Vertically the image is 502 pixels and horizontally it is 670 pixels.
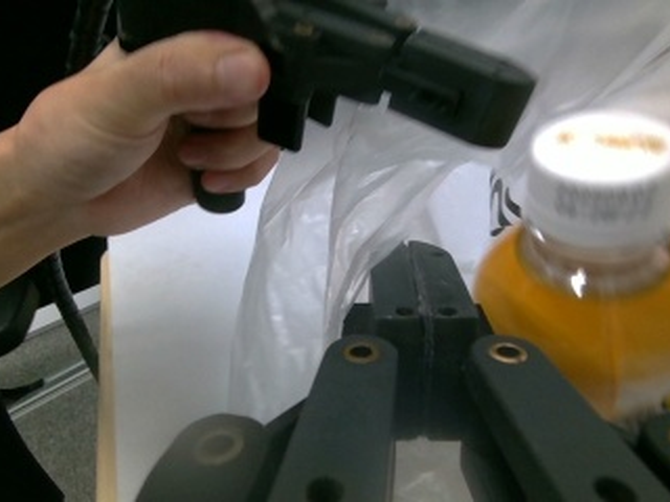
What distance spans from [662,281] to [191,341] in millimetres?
290

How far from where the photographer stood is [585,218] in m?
0.074

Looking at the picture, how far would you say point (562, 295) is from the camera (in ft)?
0.262

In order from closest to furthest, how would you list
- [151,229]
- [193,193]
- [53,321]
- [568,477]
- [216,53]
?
1. [568,477]
2. [216,53]
3. [193,193]
4. [151,229]
5. [53,321]

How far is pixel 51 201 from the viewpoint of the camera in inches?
7.44

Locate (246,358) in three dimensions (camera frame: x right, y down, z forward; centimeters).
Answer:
(-5.5, 6.7, 28.8)

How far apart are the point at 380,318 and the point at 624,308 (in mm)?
43

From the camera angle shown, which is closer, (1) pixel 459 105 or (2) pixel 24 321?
(1) pixel 459 105

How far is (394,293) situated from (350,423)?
3.6cm

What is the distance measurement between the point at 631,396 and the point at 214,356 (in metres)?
0.261

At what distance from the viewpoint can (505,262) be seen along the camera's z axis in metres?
0.092

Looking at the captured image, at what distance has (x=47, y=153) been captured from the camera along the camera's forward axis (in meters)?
0.171

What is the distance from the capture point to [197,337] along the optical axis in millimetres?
316

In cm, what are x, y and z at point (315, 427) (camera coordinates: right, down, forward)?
(-0.2, 2.1, 5.5)

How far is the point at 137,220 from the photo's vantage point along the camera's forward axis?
0.710ft

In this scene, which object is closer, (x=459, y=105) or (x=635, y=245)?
(x=635, y=245)

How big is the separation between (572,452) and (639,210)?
45 mm

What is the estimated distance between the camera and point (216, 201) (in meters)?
0.216

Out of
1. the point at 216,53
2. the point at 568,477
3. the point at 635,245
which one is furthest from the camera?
the point at 216,53

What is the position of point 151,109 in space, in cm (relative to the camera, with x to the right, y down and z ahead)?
(-5.9, -4.6, 15.0)

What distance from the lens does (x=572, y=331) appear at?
0.078 m

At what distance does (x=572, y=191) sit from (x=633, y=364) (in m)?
0.036

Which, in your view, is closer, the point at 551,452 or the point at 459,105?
the point at 551,452
